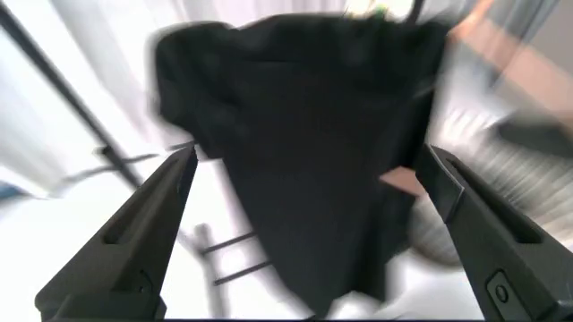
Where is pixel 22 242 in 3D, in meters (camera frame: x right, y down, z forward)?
(-1.230, 0.379, 1.351)

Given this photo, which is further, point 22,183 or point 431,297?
point 22,183

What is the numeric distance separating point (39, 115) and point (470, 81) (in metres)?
2.164

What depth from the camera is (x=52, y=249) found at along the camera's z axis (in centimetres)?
131.6

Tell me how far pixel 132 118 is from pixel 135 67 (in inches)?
9.54

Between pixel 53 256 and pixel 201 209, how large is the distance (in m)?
0.685

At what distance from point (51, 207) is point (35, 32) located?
0.888 metres

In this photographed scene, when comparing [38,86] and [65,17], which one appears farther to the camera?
[38,86]

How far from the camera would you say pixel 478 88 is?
5.287 ft

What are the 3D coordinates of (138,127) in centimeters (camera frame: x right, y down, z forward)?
(-71.5, -16.9, 141.1)

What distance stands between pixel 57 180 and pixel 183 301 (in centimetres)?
90.7

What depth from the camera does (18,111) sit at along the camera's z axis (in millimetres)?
1178

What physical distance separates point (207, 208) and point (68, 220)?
2.262 ft

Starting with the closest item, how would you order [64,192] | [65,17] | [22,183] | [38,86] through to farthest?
1. [65,17]
2. [38,86]
3. [22,183]
4. [64,192]

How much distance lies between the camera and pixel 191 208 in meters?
1.374

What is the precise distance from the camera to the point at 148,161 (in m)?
1.581

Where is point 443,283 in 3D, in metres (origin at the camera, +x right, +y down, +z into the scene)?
(0.575, 0.441, 1.053)

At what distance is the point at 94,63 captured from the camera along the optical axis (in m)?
1.139

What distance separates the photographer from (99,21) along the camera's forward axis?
1.062 meters

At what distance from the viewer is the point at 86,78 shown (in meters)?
1.163

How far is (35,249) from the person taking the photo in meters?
1.324

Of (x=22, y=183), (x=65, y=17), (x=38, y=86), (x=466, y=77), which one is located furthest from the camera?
(x=466, y=77)
